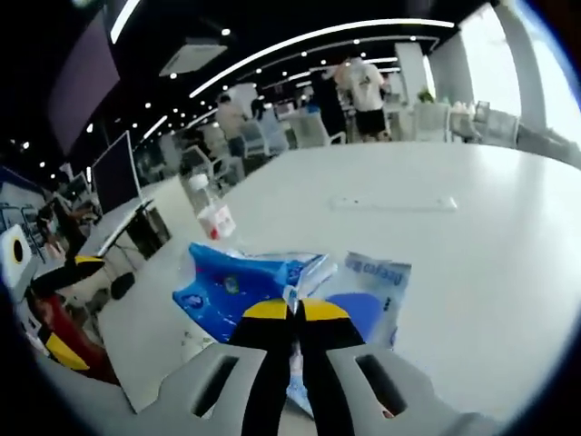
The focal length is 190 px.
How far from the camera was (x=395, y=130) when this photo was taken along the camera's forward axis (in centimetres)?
230.7

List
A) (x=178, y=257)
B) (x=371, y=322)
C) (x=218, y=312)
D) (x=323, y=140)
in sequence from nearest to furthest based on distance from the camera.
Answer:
1. (x=218, y=312)
2. (x=371, y=322)
3. (x=178, y=257)
4. (x=323, y=140)

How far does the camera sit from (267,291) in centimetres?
11.9

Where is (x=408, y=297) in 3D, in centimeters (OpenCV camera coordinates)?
(14.6, 10.6, 19.7)

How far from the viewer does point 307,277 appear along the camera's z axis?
119 millimetres

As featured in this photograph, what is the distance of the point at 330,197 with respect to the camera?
0.48 metres

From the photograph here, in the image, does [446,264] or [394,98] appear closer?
[446,264]

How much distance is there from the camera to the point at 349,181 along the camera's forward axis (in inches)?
20.84

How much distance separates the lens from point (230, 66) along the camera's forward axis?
11.001 feet

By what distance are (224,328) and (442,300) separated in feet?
0.81

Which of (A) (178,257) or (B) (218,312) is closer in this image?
(B) (218,312)

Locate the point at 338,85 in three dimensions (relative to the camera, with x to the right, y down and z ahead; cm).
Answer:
(56.6, -165.8, 204.8)

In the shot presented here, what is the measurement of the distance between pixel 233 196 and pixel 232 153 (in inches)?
106.66

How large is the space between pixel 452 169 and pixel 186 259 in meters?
0.79

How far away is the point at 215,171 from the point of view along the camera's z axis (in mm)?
2478

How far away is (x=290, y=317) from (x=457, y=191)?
0.48 m

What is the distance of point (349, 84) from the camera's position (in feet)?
6.33
